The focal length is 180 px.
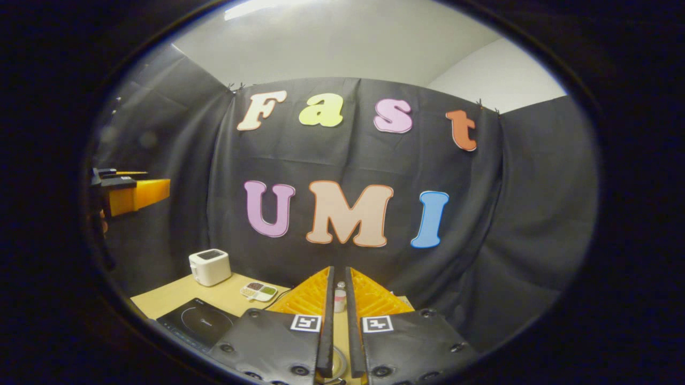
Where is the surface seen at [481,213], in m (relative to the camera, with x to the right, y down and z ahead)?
(0.727, 0.095, 0.687)

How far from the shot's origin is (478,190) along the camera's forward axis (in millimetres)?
696

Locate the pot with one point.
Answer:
(336,367)

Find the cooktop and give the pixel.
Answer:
(198, 323)

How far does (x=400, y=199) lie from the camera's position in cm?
75.1

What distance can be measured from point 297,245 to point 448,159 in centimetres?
89.0

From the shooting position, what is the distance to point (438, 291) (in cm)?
74.2

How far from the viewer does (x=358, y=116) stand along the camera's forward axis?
767 mm

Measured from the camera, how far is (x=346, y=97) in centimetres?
76.8

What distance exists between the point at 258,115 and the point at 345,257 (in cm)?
98.2

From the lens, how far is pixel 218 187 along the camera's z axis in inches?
32.23

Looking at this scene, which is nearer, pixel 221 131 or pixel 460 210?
pixel 460 210

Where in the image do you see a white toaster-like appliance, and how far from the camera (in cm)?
(210, 266), 54.0 cm

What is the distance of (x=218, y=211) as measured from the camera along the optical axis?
823mm

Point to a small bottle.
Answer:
(340, 300)

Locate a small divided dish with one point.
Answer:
(258, 290)

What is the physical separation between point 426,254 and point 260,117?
48.33 inches

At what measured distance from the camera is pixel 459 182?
2.379ft

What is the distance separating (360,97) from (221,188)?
96.3 cm

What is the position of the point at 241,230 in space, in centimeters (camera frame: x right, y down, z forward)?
(-55.8, 20.9, 80.8)
